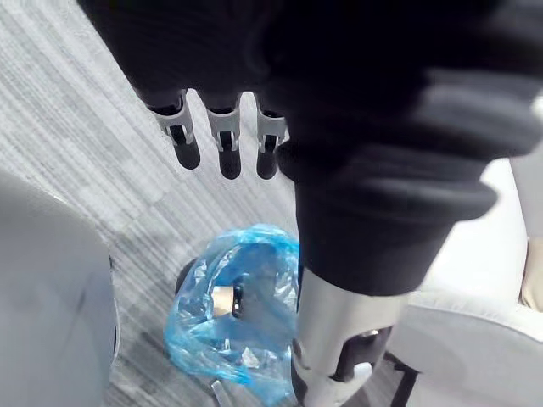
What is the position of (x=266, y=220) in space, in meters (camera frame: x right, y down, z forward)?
(-0.032, 0.025, 0.723)

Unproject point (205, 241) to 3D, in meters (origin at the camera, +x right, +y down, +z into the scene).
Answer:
(-0.177, 0.074, 0.625)

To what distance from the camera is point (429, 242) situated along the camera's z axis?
0.061m

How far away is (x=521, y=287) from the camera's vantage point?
0.710 meters

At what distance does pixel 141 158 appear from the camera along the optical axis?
56.6 centimetres

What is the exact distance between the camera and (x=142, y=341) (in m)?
0.536

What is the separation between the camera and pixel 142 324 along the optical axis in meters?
0.539

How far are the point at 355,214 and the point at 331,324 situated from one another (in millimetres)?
44

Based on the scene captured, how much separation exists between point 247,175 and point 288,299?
359 millimetres

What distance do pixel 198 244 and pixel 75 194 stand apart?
0.855ft

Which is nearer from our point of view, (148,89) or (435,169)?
(435,169)

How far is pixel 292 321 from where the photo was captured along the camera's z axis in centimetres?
47.2

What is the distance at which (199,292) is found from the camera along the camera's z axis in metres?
0.369

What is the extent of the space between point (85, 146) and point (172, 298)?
36.4 cm

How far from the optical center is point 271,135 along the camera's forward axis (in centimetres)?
13.1

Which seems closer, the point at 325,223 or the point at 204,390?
the point at 325,223

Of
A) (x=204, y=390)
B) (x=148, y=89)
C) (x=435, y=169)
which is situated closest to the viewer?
(x=435, y=169)
